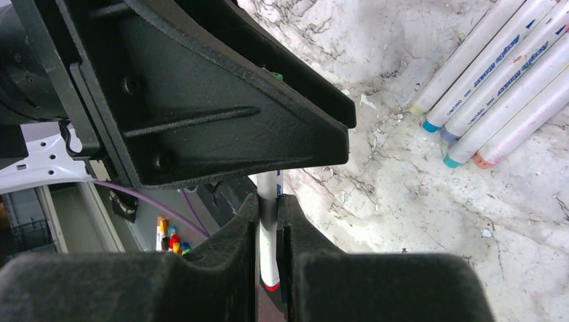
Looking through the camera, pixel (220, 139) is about 0.111 m away.
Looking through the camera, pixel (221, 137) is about 0.111 m away.
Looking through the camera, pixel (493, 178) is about 0.190 m away.
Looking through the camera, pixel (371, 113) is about 0.243 m away.
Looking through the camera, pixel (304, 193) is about 0.320 m away.
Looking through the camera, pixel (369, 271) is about 0.033 m away.
